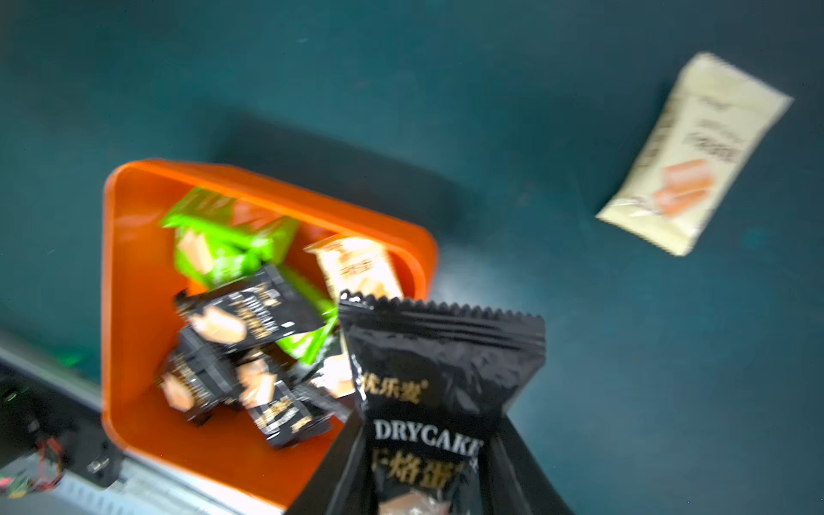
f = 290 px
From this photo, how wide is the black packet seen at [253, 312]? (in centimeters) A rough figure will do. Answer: 4 centimeters
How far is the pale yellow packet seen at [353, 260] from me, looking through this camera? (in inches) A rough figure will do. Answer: 7 inches
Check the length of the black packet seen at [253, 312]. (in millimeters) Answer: 71 millimeters
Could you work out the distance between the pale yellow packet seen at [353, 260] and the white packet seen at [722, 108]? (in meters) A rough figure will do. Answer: 0.22 meters
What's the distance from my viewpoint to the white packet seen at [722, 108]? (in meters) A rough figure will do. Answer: 0.16 meters
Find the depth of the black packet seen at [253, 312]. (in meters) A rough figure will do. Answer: 0.18 meters
